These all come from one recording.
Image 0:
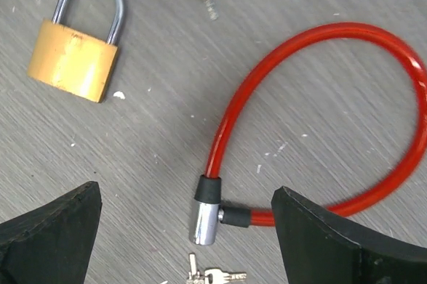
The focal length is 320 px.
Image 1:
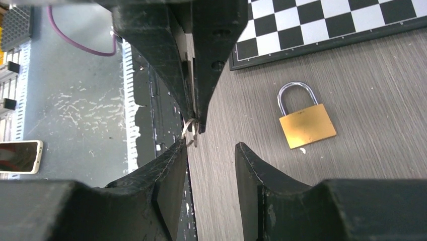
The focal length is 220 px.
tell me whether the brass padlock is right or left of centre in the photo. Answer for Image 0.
Left
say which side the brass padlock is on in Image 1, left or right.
Right
